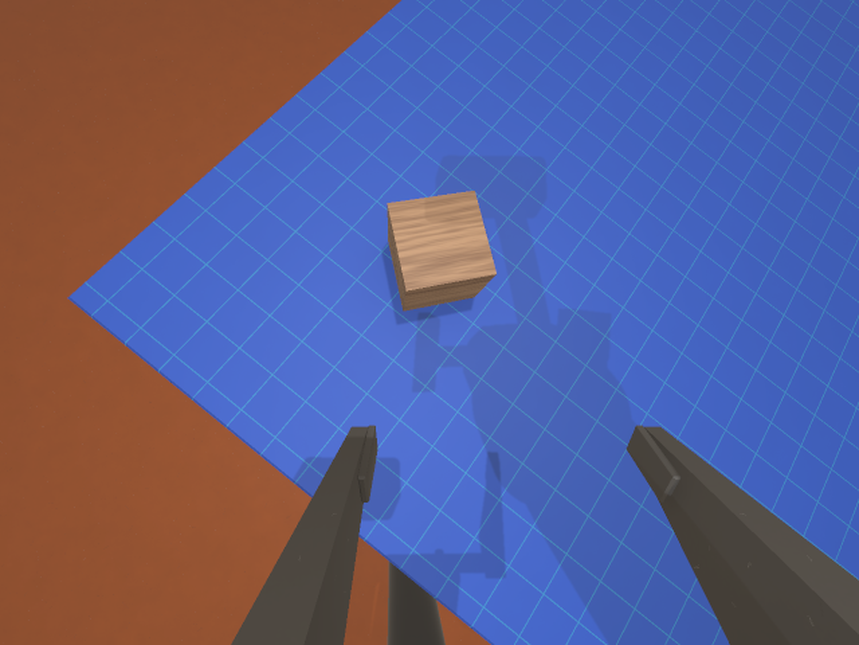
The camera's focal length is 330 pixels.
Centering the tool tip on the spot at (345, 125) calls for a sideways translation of 85 mm to the left.
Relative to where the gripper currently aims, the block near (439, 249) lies 16 mm to the left and 22 mm up.
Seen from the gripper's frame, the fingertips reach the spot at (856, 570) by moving 279 mm to the right, 189 mm down and 50 mm forward.
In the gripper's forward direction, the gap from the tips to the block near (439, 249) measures 113 mm.
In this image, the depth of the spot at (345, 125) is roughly 250 mm.
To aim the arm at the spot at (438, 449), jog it 16 mm to the left and 101 mm down.
